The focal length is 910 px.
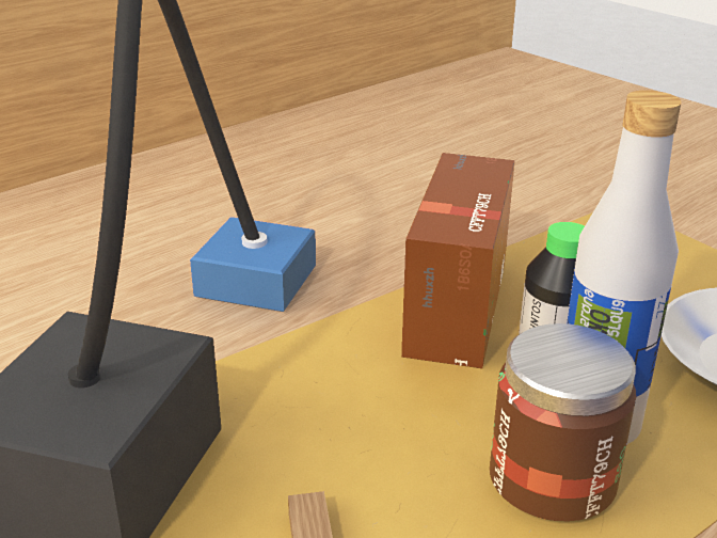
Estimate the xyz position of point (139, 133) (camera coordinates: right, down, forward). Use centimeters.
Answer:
(-24.1, -14.9, 101.3)

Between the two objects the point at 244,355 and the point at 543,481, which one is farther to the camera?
the point at 244,355

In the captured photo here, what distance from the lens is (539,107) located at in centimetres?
116.6

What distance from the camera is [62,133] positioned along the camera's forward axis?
3.121 feet

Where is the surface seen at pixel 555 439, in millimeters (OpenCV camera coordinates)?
(110, 95, 503)

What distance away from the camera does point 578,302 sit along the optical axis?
56.3 cm

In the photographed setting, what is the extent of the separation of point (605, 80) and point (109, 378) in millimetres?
938

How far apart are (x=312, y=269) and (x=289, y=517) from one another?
0.293 m

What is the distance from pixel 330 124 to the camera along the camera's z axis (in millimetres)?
1104

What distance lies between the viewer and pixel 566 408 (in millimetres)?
495

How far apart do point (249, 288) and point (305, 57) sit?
0.486m

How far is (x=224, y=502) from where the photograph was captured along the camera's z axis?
55.5 cm

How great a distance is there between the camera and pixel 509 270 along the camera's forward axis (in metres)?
0.799

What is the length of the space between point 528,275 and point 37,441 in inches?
13.29

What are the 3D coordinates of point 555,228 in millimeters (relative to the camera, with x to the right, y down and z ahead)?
(137, -28, 629)

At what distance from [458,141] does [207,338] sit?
1.867 feet

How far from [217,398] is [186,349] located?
52 mm

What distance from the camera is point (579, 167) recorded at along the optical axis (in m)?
1.001

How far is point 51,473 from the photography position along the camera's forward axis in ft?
1.592
